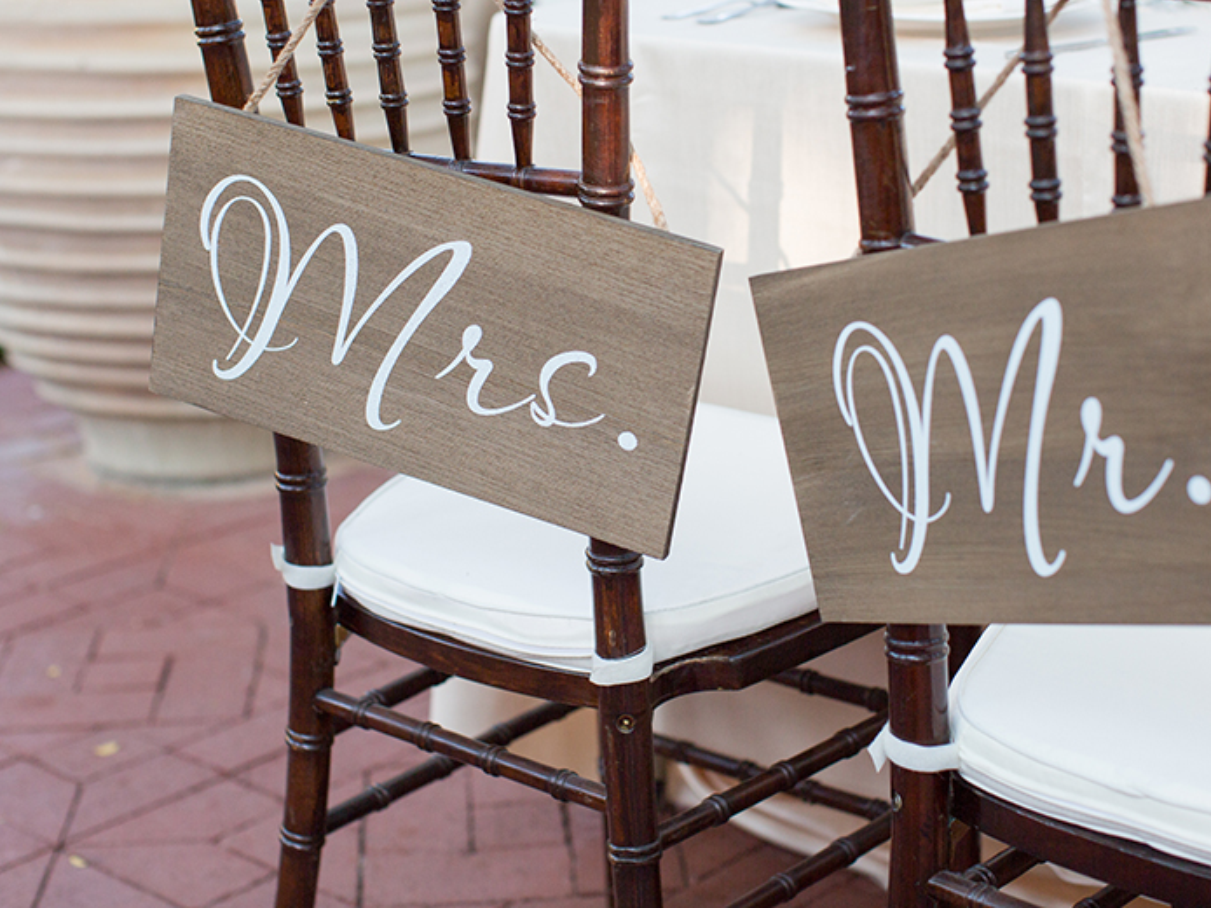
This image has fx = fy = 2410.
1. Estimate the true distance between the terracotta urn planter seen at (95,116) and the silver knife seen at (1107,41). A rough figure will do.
6 ft
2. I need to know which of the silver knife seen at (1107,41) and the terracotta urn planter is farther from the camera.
the terracotta urn planter
